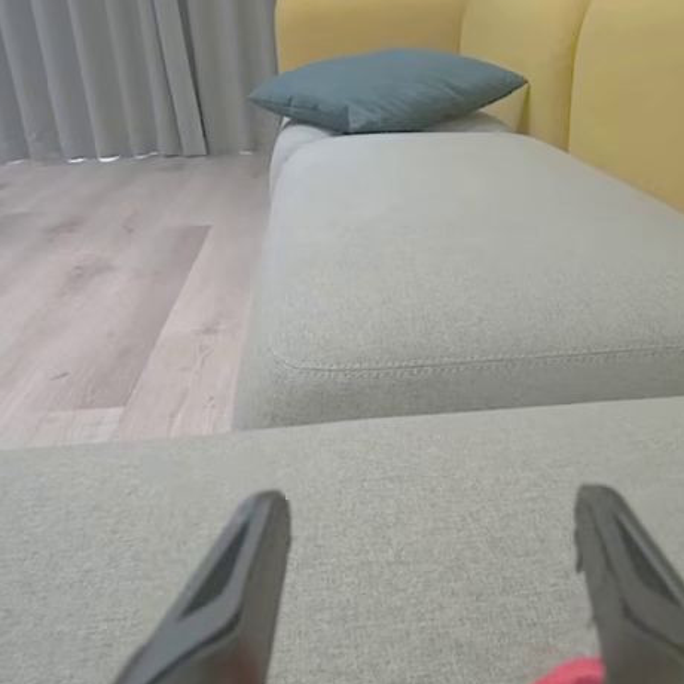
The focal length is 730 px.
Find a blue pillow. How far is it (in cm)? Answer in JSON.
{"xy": [391, 91], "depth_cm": 153.8}
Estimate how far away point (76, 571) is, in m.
0.30
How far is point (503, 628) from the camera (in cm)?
26.3
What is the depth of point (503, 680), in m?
0.24
